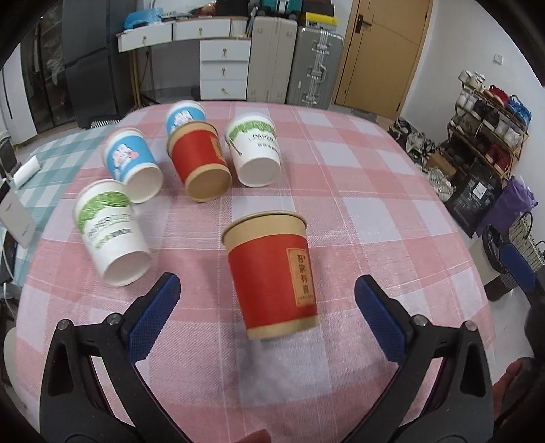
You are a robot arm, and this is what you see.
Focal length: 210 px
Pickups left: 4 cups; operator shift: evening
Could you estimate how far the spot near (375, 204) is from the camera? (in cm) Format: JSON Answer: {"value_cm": 28.0}
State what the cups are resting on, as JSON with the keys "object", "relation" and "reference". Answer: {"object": "cups", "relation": "on", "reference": "pinkish tabletop"}
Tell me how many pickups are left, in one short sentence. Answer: There are 4 cups left to pick up.
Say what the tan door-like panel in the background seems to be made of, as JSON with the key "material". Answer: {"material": "wood"}
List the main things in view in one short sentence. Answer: I can see red, green, blue and white cups, a pinkish tabletop, white drawers, a shelf and black gripper fingers.
